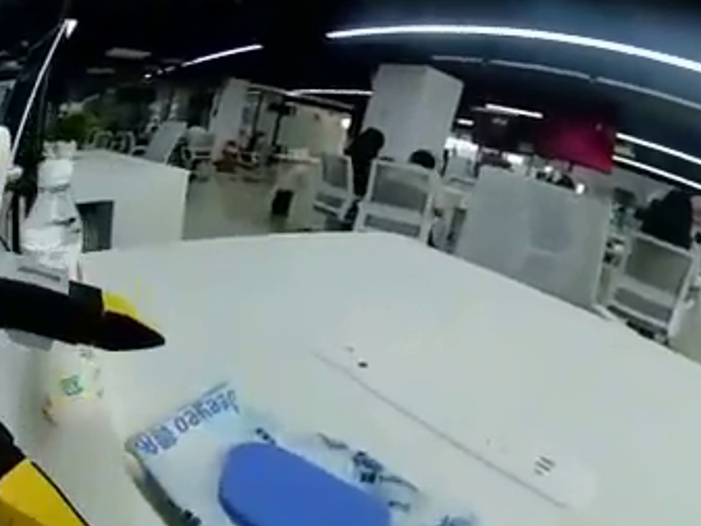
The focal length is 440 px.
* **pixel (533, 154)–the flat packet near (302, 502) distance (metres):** 3.47
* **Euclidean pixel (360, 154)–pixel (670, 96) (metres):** 3.30
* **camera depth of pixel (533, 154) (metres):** 3.22
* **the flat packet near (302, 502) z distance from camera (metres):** 0.22
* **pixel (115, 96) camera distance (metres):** 4.82
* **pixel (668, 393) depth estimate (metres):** 0.47
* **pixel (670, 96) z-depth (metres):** 3.56
